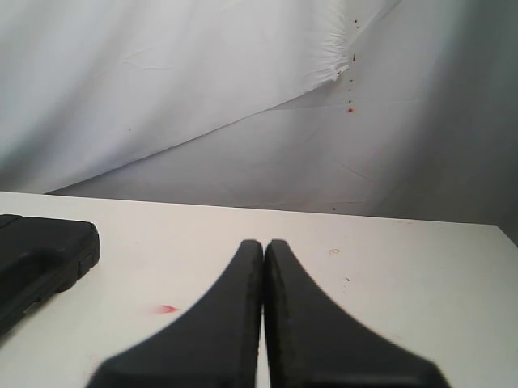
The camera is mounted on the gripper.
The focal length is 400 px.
Operator: State the distance between the gripper fingertips and the case at column 40, row 258.
Robot: Approx. 17.3 inches.
